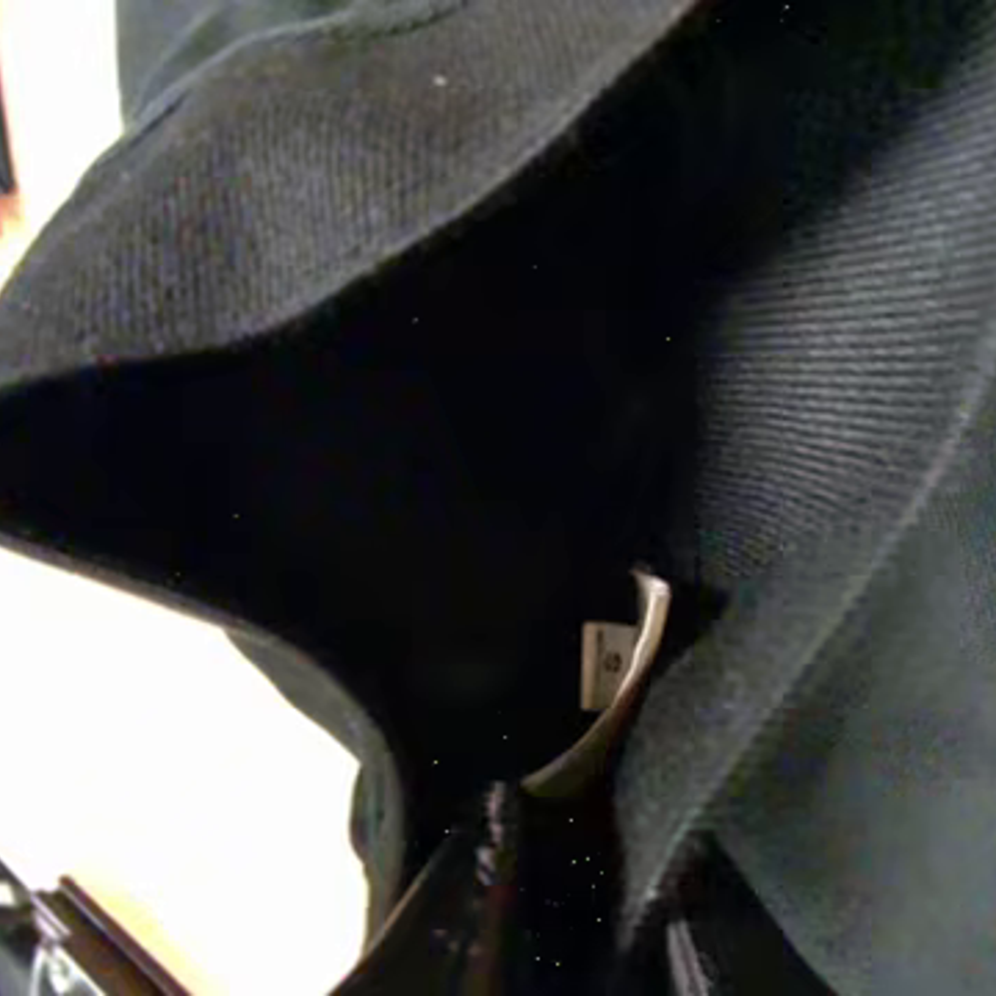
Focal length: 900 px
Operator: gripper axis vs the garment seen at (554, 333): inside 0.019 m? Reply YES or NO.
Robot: NO
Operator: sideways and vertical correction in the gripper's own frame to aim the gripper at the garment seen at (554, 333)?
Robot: Move the gripper 0.006 m left and 0.039 m up.
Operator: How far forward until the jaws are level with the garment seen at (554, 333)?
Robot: Around 0.055 m forward.
